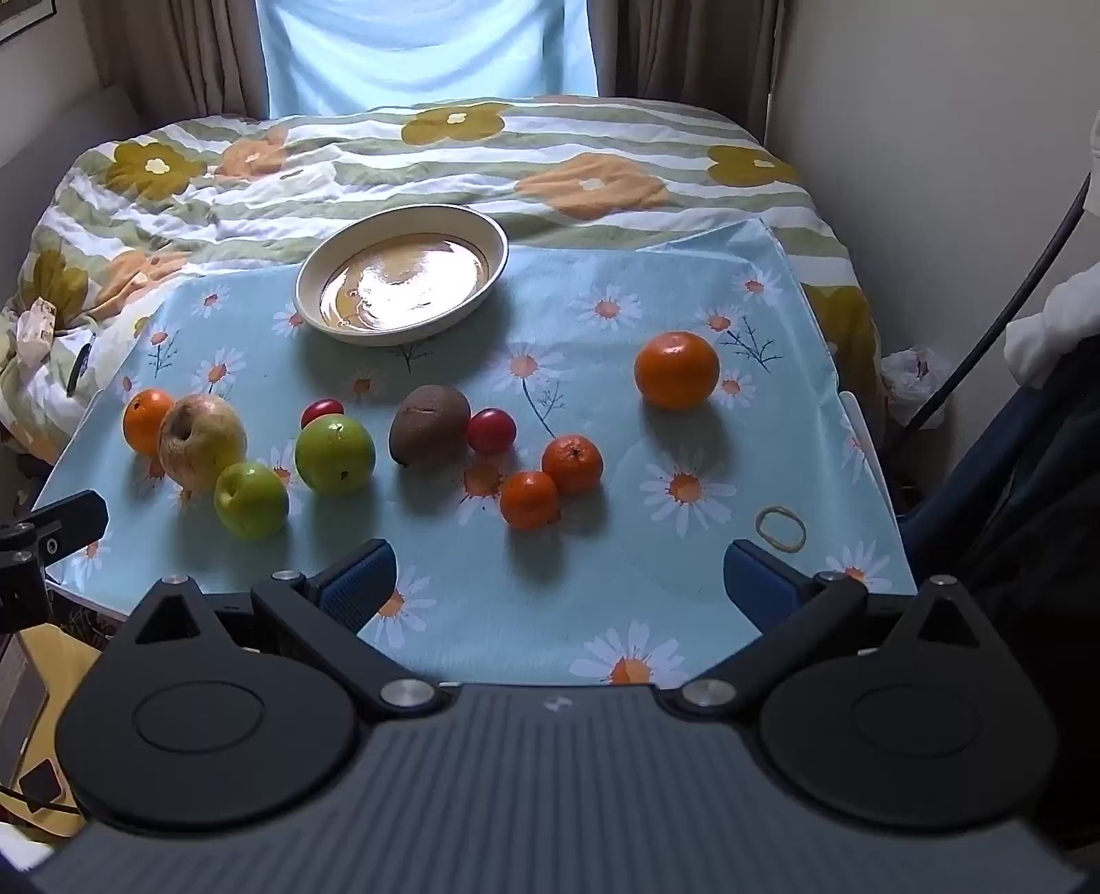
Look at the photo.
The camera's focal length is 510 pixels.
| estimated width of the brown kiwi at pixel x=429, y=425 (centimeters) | 4.9 |
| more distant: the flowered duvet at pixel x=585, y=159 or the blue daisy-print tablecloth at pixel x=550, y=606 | flowered duvet |
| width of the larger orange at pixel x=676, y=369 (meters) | 0.060 |
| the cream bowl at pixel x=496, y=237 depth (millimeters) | 455 |
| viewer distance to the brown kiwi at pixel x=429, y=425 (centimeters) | 32.5 |
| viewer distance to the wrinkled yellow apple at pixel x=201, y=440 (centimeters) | 28.9 |
